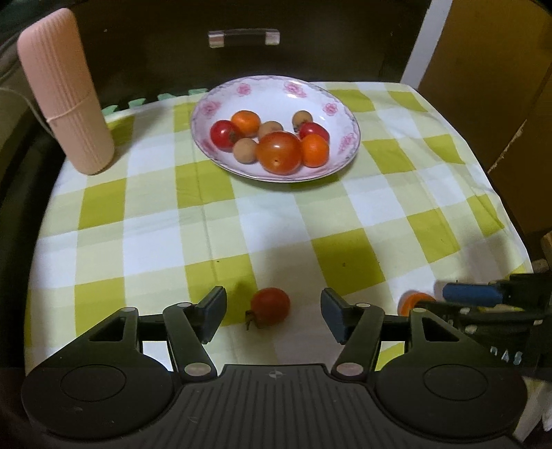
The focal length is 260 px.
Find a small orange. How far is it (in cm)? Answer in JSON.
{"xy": [315, 149], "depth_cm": 24.0}
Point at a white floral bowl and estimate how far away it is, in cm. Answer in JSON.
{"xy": [275, 97], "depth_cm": 30.5}
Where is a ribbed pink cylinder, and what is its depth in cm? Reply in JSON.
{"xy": [77, 120], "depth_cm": 17.3}
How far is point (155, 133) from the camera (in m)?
0.276
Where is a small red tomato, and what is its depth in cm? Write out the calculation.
Position in the image: (225, 133)
Endpoints: (215, 146), (233, 123)
Apparent size = sqrt((233 - 215)**2 + (146 - 123)**2) = 29 px
Physical size ~ 2.8 cm
Depth = focal length * physical size / apparent size = 260 * 2.8 / 29 = 25.1 cm
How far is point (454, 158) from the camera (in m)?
0.306
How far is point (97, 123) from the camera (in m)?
0.200
